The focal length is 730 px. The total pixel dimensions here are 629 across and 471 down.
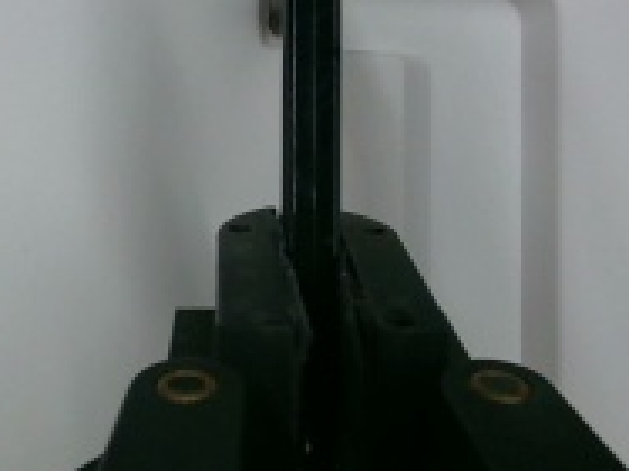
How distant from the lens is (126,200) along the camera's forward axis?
15.8 centimetres

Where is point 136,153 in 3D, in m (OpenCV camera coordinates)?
(-0.040, -0.018, 0.158)

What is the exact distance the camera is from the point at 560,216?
0.179 metres

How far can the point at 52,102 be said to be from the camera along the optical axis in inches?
6.08

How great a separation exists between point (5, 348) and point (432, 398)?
0.357 feet

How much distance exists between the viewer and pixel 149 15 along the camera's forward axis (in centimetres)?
15.9

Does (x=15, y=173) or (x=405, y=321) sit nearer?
(x=405, y=321)

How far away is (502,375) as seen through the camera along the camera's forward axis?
0.076m

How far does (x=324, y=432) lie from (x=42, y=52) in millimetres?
109

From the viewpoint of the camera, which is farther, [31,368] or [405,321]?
[31,368]

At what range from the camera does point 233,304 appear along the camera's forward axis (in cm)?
8.1

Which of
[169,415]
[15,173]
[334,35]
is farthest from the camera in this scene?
[15,173]

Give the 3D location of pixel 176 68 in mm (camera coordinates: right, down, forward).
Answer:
(-31, -37, 160)

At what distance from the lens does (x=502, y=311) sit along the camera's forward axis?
0.594ft

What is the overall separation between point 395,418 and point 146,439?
0.028m

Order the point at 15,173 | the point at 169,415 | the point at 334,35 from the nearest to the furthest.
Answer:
the point at 169,415 → the point at 334,35 → the point at 15,173

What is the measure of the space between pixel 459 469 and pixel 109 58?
122mm

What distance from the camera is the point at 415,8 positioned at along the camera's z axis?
175mm

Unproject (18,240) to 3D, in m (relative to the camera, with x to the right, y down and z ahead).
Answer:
(-0.064, 0.001, 0.152)

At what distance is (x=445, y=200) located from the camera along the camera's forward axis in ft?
0.582

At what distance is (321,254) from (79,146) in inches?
3.33

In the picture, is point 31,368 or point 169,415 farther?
point 31,368
